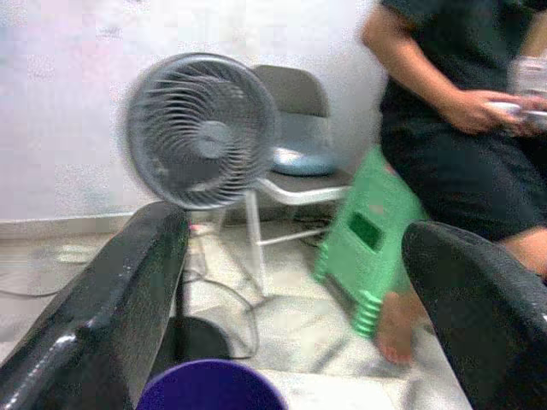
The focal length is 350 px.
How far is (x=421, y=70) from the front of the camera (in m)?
0.808

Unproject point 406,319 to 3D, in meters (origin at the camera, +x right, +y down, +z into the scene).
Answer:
(0.357, 0.315, 0.942)

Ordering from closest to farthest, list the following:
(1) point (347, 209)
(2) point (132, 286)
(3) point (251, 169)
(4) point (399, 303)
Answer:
(2) point (132, 286)
(3) point (251, 169)
(4) point (399, 303)
(1) point (347, 209)

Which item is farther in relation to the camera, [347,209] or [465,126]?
[347,209]

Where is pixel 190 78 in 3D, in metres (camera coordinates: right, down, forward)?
(-0.130, -0.193, 0.528)

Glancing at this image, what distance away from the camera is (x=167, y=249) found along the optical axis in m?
0.081

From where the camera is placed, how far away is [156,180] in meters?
0.550

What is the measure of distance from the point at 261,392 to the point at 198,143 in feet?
1.468

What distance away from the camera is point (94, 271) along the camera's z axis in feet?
0.210

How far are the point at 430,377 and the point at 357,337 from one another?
22.5 centimetres

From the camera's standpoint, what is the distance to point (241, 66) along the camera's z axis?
1.854 feet

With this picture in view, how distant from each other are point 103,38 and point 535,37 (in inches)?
47.08

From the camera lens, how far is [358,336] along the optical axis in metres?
1.080

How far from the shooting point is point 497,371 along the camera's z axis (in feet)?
0.213

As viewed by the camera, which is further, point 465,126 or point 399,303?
point 399,303

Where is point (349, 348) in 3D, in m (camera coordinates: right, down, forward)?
(0.223, 0.430, 1.033)

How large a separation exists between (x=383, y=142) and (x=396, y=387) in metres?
0.676

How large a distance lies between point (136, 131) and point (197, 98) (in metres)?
0.105

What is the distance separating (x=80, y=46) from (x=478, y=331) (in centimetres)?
123.1

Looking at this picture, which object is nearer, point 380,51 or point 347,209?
point 380,51

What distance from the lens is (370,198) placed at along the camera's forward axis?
1.061 metres

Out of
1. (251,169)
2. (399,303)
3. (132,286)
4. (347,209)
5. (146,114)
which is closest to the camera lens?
(132,286)

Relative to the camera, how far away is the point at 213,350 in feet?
3.013
